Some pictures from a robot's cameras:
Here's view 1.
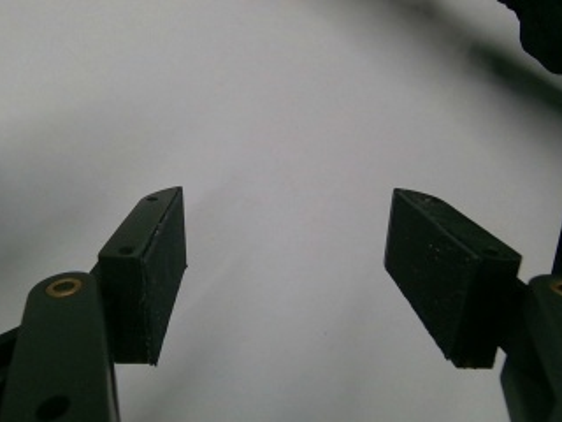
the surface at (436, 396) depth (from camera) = 17.6 cm
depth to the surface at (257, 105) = 22.3 cm
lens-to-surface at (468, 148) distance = 27.5 cm
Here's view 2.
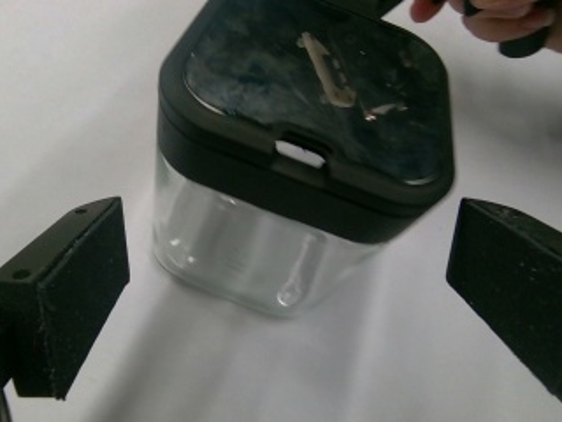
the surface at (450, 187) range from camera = 8.9 cm
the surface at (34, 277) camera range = 6.2 cm
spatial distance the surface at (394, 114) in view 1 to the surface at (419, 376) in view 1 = 16.5 cm
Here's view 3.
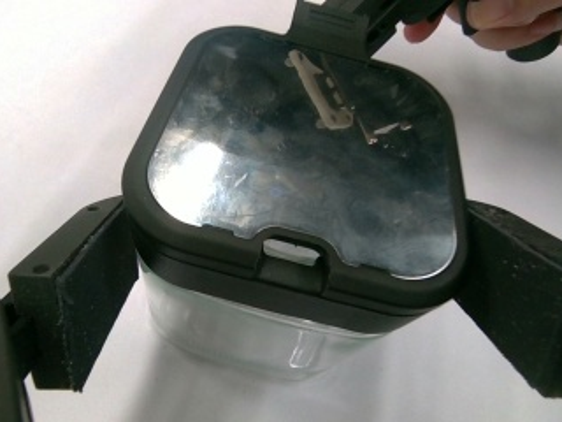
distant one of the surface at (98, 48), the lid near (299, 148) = The surface at (98, 48)
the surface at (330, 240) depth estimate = 8.1 cm
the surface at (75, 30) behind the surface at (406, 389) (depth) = 7.7 cm
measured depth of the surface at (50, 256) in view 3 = 6.9 cm
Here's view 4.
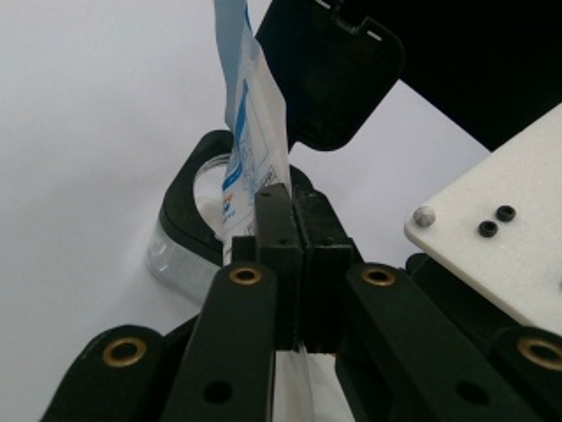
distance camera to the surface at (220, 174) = 20.8 cm
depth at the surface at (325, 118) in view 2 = 9.3 cm
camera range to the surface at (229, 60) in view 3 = 8.9 cm
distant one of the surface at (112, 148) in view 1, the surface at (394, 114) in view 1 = The surface at (394, 114) in view 1
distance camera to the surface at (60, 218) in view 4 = 23.5 cm
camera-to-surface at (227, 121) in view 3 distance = 8.1 cm
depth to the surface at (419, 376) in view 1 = 17.8 cm
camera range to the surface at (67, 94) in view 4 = 28.2 cm
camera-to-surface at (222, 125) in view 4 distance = 32.8 cm
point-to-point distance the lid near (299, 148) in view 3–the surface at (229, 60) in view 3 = 2.7 cm
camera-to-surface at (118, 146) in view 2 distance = 17.5 cm
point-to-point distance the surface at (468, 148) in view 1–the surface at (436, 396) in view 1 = 17.1 cm
